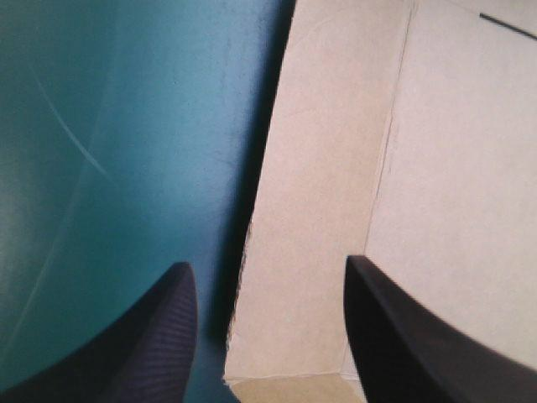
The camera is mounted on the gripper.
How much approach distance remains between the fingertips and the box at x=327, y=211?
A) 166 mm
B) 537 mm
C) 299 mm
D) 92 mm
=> A)
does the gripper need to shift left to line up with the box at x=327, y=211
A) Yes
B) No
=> B)
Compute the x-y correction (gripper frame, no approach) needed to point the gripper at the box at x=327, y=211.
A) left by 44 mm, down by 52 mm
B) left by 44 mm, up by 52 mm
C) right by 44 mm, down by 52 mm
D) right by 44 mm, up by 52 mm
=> C)
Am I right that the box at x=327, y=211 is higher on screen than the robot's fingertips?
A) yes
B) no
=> A)
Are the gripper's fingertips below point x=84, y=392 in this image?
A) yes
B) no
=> B)
